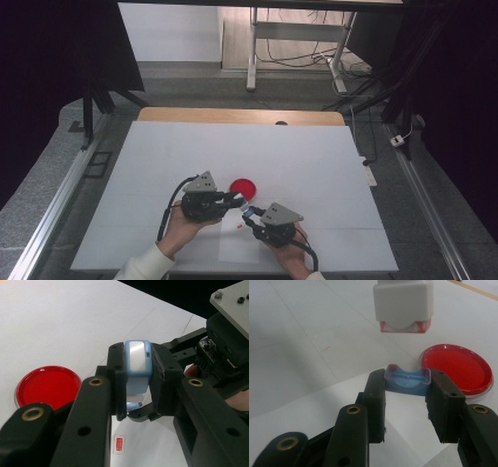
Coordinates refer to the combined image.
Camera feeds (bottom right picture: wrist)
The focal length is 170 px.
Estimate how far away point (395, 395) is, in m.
0.165
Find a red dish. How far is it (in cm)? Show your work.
Position in the image: (457, 369)
Edge pixels: (429, 347), (490, 388)
Apparent size = √((490 − 429)² + (388 − 347)²) = 73 px
Actual size ≈ 7.6 cm
Distance from the camera = focal length × actual size / apparent size = 170 × 7.6 / 73 = 17.7 cm
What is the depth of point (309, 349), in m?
0.203
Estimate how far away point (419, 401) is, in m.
0.163
